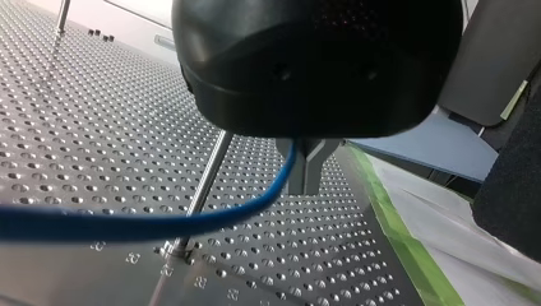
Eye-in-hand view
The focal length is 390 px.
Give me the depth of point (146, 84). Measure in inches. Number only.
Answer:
22.7
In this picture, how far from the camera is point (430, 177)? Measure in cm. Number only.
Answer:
92.5
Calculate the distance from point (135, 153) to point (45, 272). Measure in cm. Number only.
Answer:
17.3
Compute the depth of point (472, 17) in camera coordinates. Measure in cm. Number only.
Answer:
137.6
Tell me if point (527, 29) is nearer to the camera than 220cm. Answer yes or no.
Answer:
Yes.
